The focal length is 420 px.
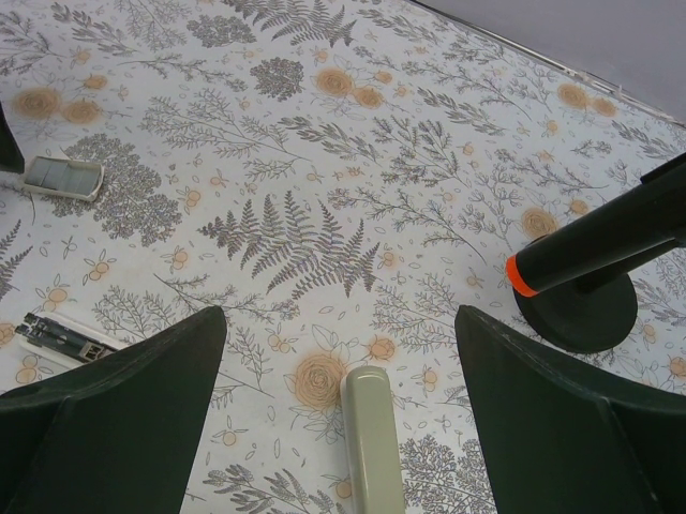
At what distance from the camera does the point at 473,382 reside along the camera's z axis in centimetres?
13.0

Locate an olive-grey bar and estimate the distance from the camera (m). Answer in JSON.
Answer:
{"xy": [373, 450], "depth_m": 0.269}

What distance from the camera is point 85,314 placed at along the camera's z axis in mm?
319

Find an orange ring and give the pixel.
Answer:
[517, 278]

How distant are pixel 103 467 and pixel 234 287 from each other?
0.900 ft

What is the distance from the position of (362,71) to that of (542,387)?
451 millimetres

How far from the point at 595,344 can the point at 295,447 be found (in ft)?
0.867

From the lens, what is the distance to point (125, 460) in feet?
0.271

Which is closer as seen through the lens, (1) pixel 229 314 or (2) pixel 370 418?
(2) pixel 370 418

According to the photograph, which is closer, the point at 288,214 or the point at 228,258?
the point at 228,258

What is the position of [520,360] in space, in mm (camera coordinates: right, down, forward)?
(40, 22, 95)

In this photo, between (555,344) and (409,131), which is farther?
(409,131)

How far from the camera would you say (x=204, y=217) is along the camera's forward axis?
36.6 centimetres

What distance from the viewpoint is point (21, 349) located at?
0.303m

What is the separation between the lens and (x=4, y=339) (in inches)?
11.94

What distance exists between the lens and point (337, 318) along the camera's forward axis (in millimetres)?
347

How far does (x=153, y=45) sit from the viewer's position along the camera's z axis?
439 millimetres

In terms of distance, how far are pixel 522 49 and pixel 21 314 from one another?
60.4 cm

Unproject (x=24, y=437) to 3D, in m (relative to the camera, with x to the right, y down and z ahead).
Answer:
(-0.043, 0.024, 0.057)
